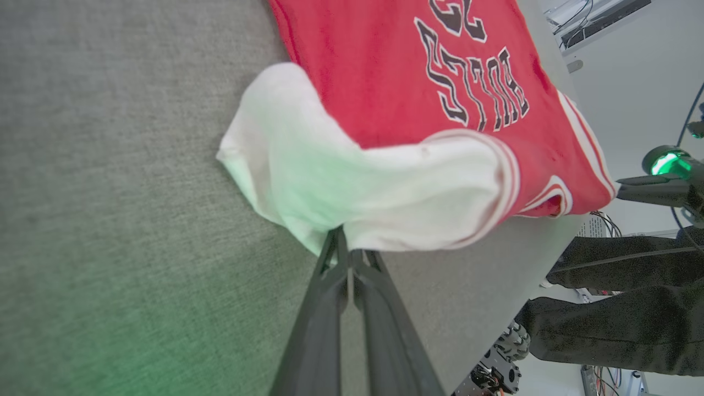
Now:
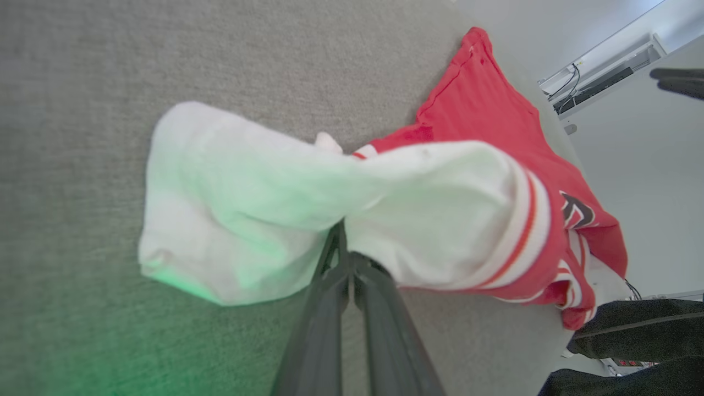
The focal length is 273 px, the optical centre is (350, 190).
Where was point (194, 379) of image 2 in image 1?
[266, 303]
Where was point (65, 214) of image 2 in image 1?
[152, 187]
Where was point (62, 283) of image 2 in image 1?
[162, 241]
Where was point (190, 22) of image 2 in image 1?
out of view
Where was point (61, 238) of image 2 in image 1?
[154, 207]
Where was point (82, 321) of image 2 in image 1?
[182, 268]
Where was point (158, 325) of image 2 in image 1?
[236, 267]
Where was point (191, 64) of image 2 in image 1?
[224, 39]
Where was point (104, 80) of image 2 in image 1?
[154, 64]
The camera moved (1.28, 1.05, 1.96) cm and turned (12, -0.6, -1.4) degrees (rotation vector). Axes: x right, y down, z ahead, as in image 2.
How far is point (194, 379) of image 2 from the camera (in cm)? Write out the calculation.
Same point in image 1: (266, 303)
Lens distortion: small
With the camera's turn undone = (266, 303) rotated by (-12, 0.6, 1.4) degrees = (255, 375)
Shift in x = 255 - 194 = 61 px
Pixels from centre = 255 - 350 = -95 px
Depth = (focal length * move right - pixels from centre * move ahead) / shift = (273 * 1.28 - (-95) * 1.96) / 61 = (349.44 - (-186.2)) / 61 = 535.64 / 61 = 8.8 cm
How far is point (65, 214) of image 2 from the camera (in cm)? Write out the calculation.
Same point in image 1: (152, 187)
Lens distortion: too large to triangulate
Estimated depth ~ 7.6 cm
